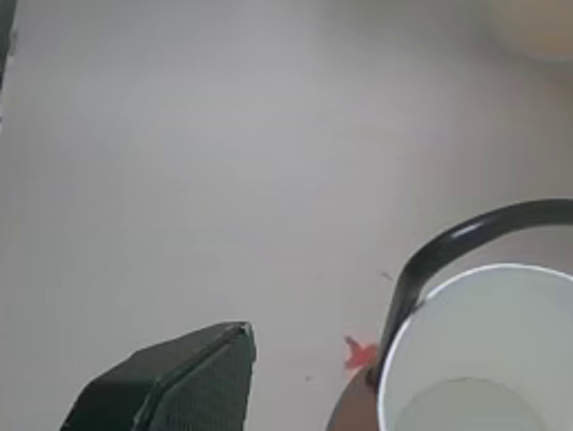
- Camera-to-spot at column 230, row 1 range?
- That's 364 mm.
- What's the range from the camera to the spot at column 65, row 23?
- Somewhere near 360 mm.
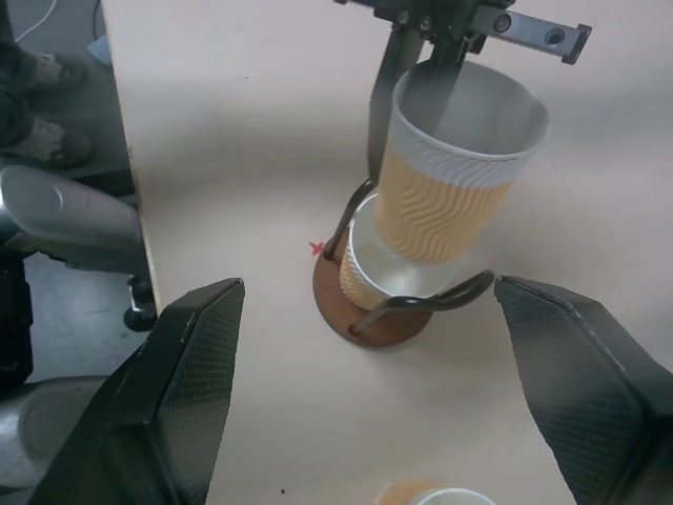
- Camera-to-spot at column 574, row 459 range?
- That's 72 mm.
- What's the range from the camera to the spot at column 201, row 221?
- Somewhere near 345 mm.
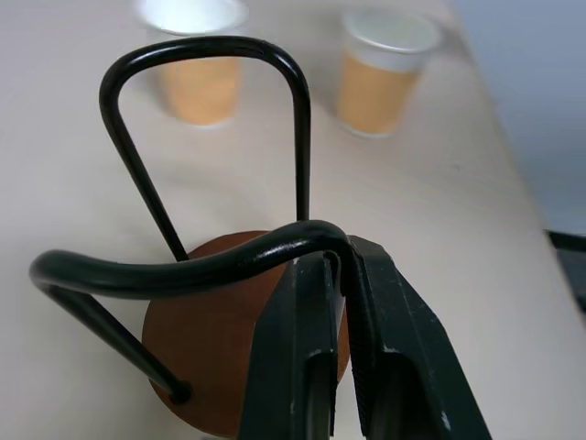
- Camera-to-spot at column 111, row 98 range?
- That's 110 mm.
- What's the range from the camera to the spot at column 395, row 100?
- Somewhere near 295 mm.
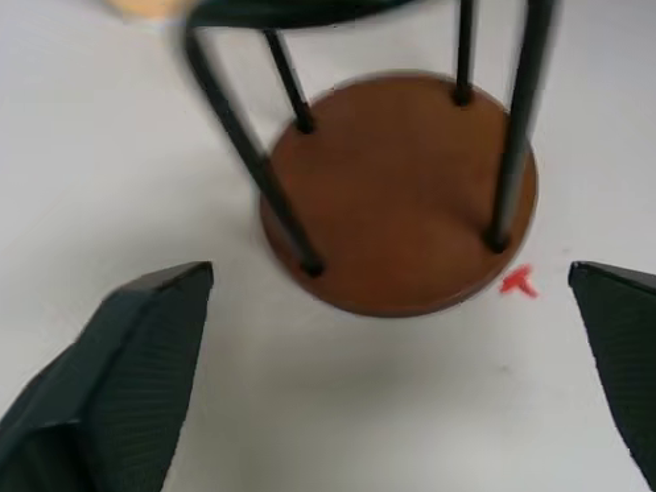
- Camera-to-spot at column 254, row 162 range?
- That's 126 mm.
- What's the range from the camera to the spot at column 638, row 371?
- Somewhere near 80 mm.
